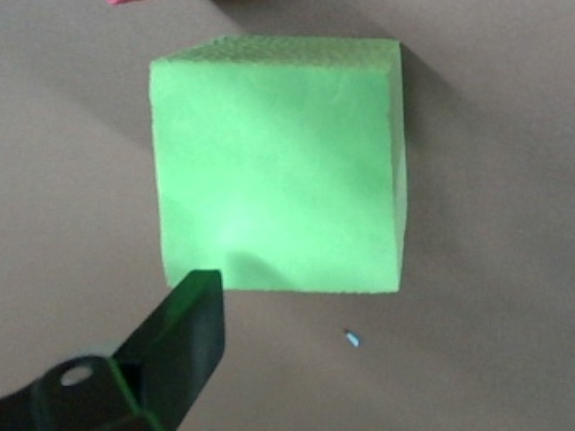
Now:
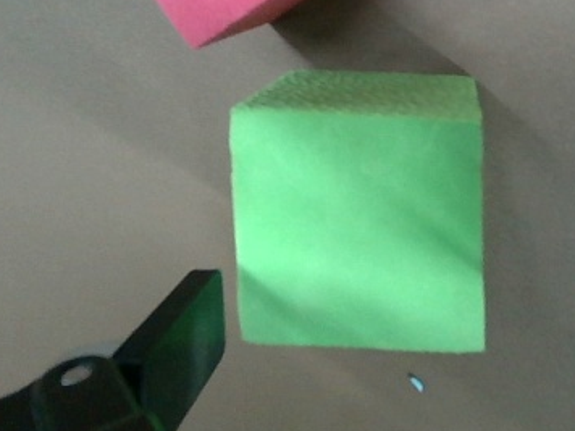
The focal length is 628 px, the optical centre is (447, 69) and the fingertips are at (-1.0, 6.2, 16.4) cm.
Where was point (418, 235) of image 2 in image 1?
[332, 180]
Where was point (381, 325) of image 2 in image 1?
[300, 268]
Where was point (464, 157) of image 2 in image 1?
[372, 104]
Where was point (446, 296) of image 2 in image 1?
[361, 239]
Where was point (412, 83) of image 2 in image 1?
[337, 44]
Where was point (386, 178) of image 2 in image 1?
[300, 126]
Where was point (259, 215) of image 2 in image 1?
[179, 164]
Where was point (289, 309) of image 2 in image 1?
[212, 253]
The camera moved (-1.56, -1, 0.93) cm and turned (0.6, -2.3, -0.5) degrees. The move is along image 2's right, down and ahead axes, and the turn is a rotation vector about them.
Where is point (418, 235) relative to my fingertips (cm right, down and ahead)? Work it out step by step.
Match in image 1: (332, 180)
Lens distortion: small
Corrected for the turn = (332, 180) rotated by (-0.6, 2.3, 0.5) degrees = (357, 185)
Disparity in x = 357 - 418 = -61 px
Pixels from centre = 357 - 447 = -90 px
Depth = (focal length * move right - pixels from centre * move ahead) / disparity = (628 * (-1.56) - (-90) * 0.93) / (-61) = (-979.68 - (-83.7)) / (-61) = -895.98 / (-61) = 14.7 cm
Right of the camera = (x - centre x) * depth / focal length = (418 - 447) * 14.7 / 628 = -0.7 cm
Down from the camera = (y - centre y) * depth / focal length = (235 - 69) * 14.7 / 628 = 3.9 cm
Offset = (right, down, depth) - fingertips = (-0.7, 3.9, 14.7) - (-1.0, 6.2, 16.4) = (0.3, -2.3, -1.7) cm
Between the fingers? no
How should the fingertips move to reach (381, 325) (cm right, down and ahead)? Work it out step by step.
Match in image 1: (300, 268)
Lens distortion: small
Corrected for the turn = (300, 268) rotated by (-0.6, 2.3, 0.5) degrees = (324, 272)
Disparity in x = 324 - 381 = -57 px
Pixels from centre = 324 - 447 = -123 px
Depth = (focal length * move right - pixels from centre * move ahead) / disparity = (628 * (-1.56) - (-123) * 0.93) / (-57) = (-979.68 - (-114.39)) / (-57) = -865.29 / (-57) = 15.2 cm
Right of the camera = (x - centre x) * depth / focal length = (381 - 447) * 15.2 / 628 = -1.6 cm
Down from the camera = (y - centre y) * depth / focal length = (325 - 69) * 15.2 / 628 = 6.2 cm
Offset = (right, down, depth) - fingertips = (-1.6, 6.2, 15.2) - (-1.0, 6.2, 16.4) = (-0.6, 0.0, -1.2) cm
Between the fingers? yes
